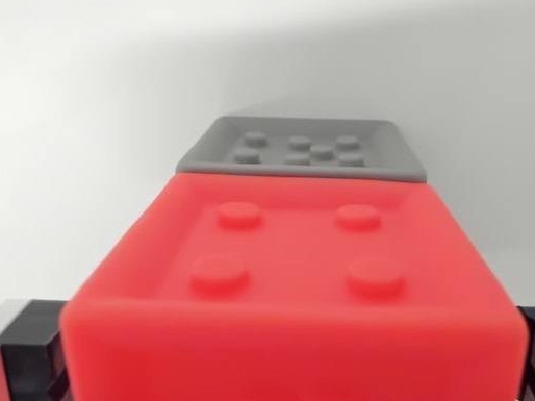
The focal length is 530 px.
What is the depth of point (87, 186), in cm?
16.7
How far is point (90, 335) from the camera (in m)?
0.06
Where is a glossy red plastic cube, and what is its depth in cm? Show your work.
Location: (260, 301)
Edge pixels: (72, 300), (509, 300)
Size in pixels = 509 - 72 = 437 px
Physical size ≈ 5.3 cm
Depth = focal length * physical size / size in pixels = 530 * 5.3 / 437 = 6.4 cm
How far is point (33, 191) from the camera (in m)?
0.17
